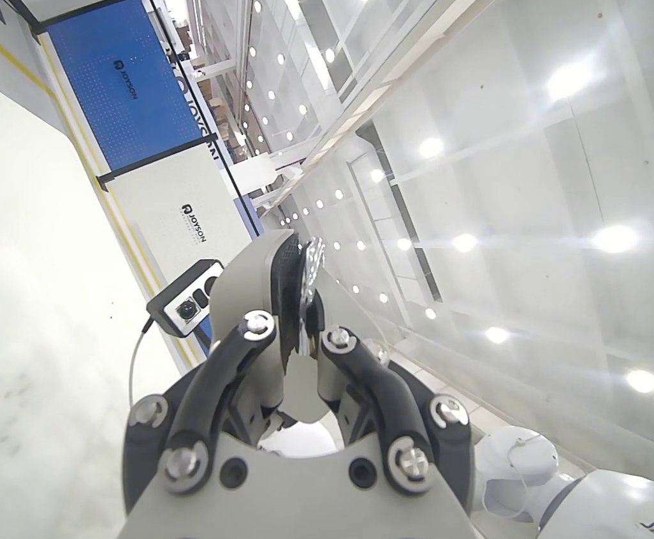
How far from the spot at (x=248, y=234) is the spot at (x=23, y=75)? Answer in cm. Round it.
around 200cm
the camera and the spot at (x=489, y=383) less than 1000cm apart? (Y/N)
Y
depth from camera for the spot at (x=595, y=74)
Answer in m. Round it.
around 3.15m
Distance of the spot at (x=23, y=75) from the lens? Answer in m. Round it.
around 1.76m
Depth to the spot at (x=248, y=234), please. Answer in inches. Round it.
around 113in
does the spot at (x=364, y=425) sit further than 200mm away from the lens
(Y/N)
N
